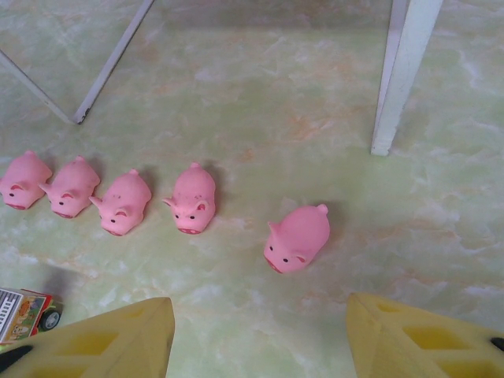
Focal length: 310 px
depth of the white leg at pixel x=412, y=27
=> approx. 0.130 metres
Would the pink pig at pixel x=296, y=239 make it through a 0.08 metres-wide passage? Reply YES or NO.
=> YES
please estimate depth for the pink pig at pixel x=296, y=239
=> approx. 0.186 metres
